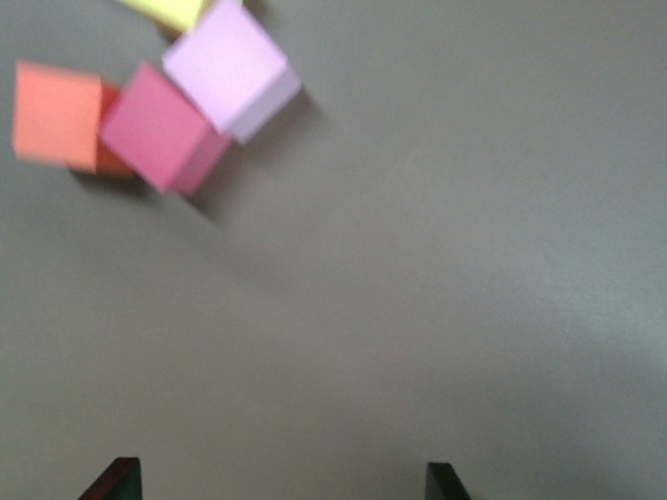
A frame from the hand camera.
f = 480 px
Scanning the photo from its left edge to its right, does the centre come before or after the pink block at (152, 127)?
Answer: After
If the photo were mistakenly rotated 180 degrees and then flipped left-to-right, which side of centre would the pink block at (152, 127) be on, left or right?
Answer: Left
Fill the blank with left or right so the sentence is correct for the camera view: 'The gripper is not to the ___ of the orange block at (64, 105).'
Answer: Left
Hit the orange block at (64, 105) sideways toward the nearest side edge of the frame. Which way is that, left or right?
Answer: Left
